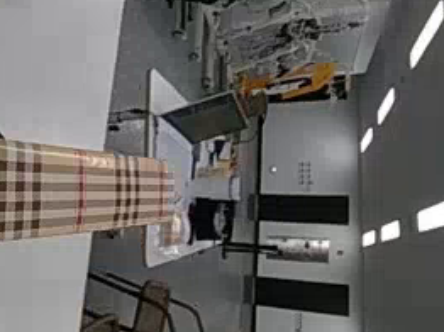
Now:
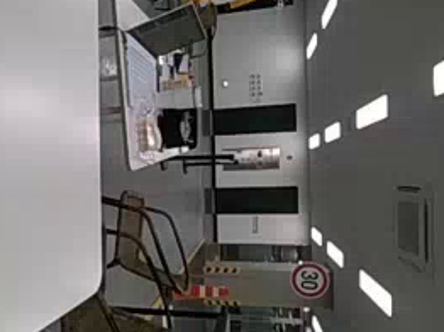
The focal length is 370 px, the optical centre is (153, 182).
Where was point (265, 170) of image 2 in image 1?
[312, 263]
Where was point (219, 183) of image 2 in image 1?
[261, 272]
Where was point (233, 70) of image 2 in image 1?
[282, 157]
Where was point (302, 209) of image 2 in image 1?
[353, 311]
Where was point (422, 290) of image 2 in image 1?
out of view
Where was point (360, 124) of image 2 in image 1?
[422, 226]
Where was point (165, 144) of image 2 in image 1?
[195, 236]
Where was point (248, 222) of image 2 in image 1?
[290, 319]
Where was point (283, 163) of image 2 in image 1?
[333, 258]
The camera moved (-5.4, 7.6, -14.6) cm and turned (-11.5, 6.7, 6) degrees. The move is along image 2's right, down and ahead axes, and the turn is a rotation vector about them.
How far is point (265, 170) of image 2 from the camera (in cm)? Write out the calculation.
In image 1: (312, 263)
Lens distortion: small
Corrected for the turn = (312, 263) rotated by (11.5, -6.7, -6) degrees = (264, 172)
Disparity in y = 172 − 170 = 2 px, too small to triangulate
Depth by eye ≈ 895.1 cm
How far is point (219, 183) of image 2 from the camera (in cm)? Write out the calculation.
In image 1: (261, 272)
Lens distortion: small
Corrected for the turn = (261, 272) rotated by (11.5, -6.7, -6) degrees = (218, 186)
Disparity in y = 186 − 183 = 3 px, too small to triangulate
Depth by eye ≈ 920.3 cm
